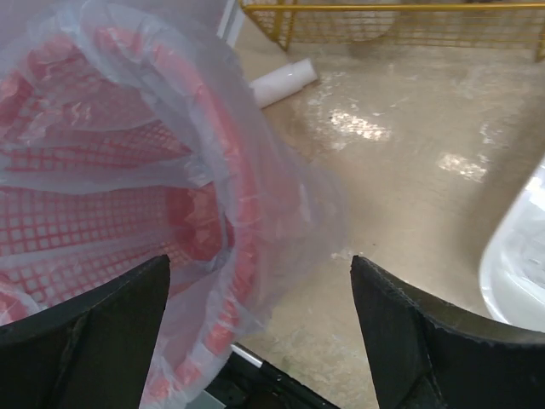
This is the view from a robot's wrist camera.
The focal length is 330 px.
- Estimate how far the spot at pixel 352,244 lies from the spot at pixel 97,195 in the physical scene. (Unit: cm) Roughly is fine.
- Somewhere around 28 centimetres.
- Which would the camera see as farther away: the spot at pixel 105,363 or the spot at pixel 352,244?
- The spot at pixel 352,244 is farther.
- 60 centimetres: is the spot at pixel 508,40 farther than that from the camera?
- no
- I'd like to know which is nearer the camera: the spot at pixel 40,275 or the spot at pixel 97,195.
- The spot at pixel 40,275 is in front.
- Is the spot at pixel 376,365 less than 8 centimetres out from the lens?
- no
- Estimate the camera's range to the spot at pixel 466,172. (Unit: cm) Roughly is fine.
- Close to 33 centimetres.
